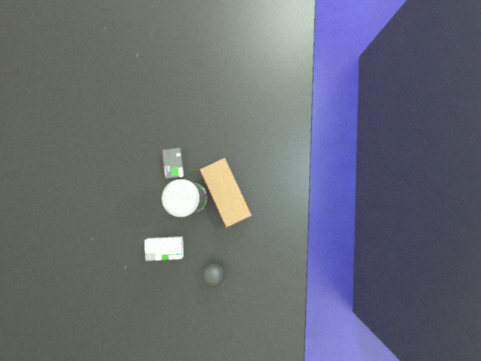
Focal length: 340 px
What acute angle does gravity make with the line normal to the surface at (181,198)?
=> 0°
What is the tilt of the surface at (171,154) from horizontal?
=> 0°
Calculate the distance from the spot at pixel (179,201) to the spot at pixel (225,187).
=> 11.6 centimetres
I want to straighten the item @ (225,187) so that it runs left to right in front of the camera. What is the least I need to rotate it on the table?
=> 65°
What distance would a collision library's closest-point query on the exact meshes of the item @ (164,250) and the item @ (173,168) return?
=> 10.5 centimetres
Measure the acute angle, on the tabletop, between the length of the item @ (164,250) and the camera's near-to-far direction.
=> 87°
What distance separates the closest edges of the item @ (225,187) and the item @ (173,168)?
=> 3.3 centimetres
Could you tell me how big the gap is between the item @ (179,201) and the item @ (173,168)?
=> 1.4 centimetres
